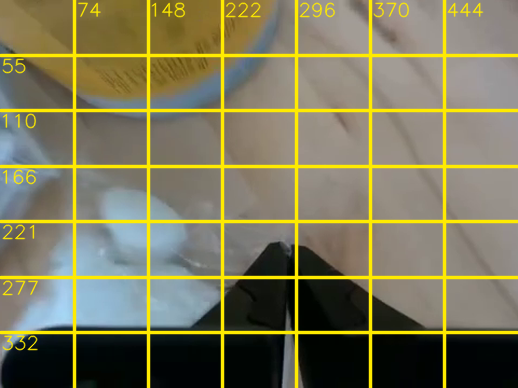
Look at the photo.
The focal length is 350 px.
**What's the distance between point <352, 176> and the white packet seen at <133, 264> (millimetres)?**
87 millimetres

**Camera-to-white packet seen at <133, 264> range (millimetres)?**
123 millimetres

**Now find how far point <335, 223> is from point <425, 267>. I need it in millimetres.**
35 millimetres

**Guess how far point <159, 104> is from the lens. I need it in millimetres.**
134 millimetres

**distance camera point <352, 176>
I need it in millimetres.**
134 millimetres

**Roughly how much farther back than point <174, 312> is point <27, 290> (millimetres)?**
25 millimetres

